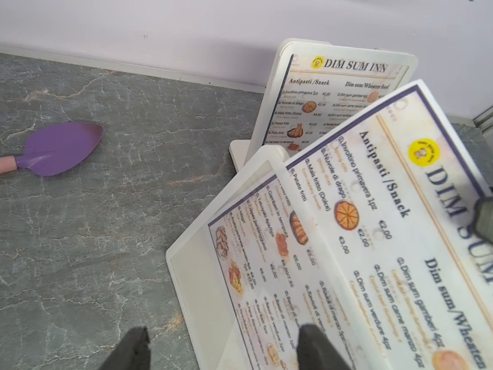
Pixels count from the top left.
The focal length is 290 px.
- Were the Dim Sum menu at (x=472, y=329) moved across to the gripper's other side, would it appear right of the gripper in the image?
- no
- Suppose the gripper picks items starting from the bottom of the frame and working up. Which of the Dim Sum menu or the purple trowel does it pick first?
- the Dim Sum menu
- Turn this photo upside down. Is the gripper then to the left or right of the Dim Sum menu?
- right
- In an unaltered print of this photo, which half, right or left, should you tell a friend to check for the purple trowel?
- left
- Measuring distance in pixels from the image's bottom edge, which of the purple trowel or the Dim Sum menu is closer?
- the Dim Sum menu
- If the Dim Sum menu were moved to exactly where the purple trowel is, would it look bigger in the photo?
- no
